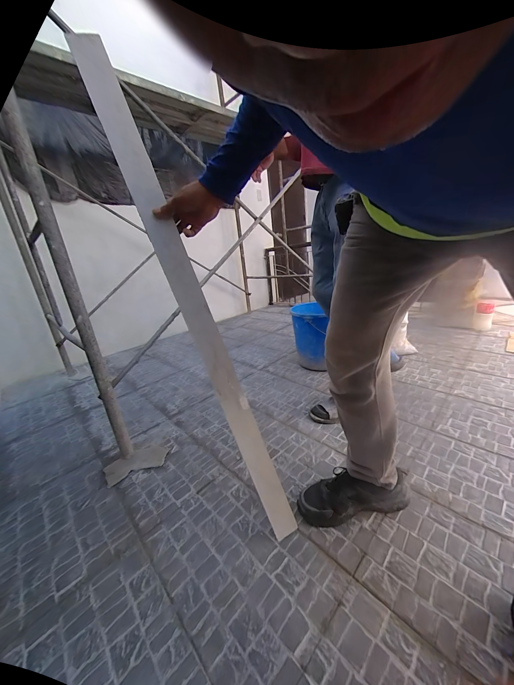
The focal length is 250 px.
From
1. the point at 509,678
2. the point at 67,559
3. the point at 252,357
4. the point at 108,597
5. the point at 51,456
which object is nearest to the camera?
the point at 509,678

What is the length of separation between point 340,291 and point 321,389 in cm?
85.8

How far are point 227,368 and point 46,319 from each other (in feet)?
5.67

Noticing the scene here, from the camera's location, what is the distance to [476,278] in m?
1.86

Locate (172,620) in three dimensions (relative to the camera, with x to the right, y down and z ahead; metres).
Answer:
(-0.174, 0.573, 0.511)

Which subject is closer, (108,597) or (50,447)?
(108,597)

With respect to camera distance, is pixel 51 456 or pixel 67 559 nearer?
pixel 67 559

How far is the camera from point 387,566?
0.56 meters

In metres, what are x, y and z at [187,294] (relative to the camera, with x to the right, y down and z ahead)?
(-0.152, -0.106, 0.541)

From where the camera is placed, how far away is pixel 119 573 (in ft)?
1.97

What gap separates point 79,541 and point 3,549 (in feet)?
0.69

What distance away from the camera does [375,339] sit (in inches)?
19.01

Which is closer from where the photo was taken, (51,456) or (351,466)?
(351,466)

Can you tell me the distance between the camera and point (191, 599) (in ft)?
1.77

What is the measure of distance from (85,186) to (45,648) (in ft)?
8.14

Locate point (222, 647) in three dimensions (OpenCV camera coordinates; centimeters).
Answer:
(-6.6, 57.7, 46.9)

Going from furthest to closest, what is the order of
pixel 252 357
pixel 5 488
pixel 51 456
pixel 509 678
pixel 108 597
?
pixel 252 357 → pixel 51 456 → pixel 5 488 → pixel 108 597 → pixel 509 678

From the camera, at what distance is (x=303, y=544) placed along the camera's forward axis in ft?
2.04

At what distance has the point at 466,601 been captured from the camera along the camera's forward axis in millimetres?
495

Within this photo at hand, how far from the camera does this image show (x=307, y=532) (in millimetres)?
646

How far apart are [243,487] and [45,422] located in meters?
1.14

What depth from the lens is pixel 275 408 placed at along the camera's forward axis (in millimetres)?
1175

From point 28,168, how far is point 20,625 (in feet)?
3.44
